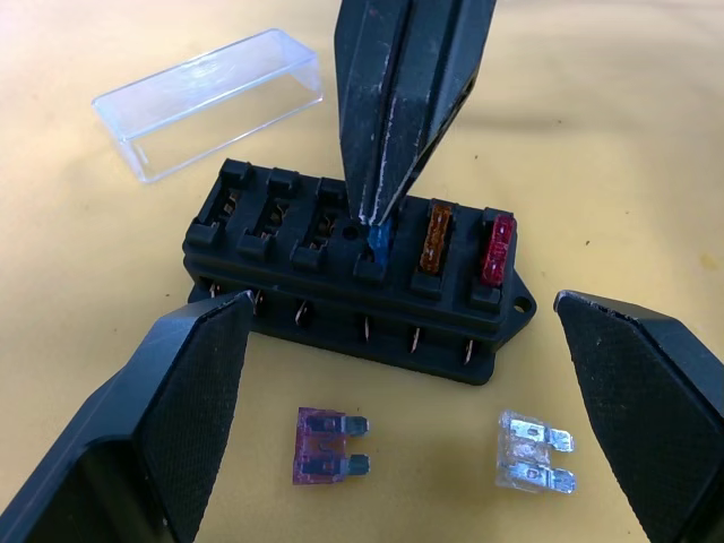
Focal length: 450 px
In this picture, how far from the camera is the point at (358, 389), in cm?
13.4 centimetres

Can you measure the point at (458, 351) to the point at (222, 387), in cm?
7.3 centimetres

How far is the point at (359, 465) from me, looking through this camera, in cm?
11.6 centimetres

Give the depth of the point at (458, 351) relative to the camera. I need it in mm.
133 millimetres

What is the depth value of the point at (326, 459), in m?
0.115 metres

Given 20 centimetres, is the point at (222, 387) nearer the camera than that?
Yes

